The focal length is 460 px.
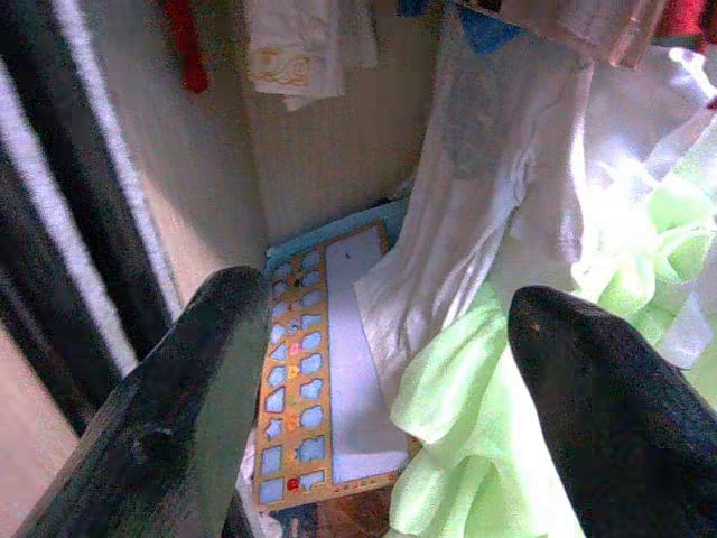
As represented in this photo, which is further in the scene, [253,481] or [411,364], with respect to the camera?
[253,481]

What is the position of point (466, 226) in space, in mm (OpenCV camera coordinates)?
(97, -39, 416)

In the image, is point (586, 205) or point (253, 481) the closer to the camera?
point (586, 205)

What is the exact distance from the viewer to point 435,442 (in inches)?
15.29

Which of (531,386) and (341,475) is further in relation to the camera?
(341,475)

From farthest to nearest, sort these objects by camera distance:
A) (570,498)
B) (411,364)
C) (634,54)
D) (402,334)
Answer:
1. (402,334)
2. (411,364)
3. (634,54)
4. (570,498)

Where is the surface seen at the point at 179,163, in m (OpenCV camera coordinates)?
(-0.170, -0.100, 0.428)

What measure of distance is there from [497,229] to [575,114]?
0.11 metres

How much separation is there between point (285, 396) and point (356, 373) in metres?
0.10

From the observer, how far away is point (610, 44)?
0.22 m

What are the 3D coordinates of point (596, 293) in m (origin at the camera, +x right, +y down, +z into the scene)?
(0.163, 0.016, 0.313)

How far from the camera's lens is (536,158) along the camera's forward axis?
331mm

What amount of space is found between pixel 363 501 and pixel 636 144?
416mm

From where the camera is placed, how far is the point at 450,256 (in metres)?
0.45

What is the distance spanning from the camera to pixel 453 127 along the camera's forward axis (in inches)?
17.23

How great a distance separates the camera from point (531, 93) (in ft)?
1.08

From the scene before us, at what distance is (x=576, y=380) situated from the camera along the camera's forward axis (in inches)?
2.98

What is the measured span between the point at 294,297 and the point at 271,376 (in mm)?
121

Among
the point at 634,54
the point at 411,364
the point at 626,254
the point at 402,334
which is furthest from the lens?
the point at 402,334

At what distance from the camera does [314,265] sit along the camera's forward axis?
68.9 cm

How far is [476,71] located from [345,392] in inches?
14.57

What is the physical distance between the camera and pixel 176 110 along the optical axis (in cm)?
42.3

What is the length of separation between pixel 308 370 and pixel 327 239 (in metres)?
0.22
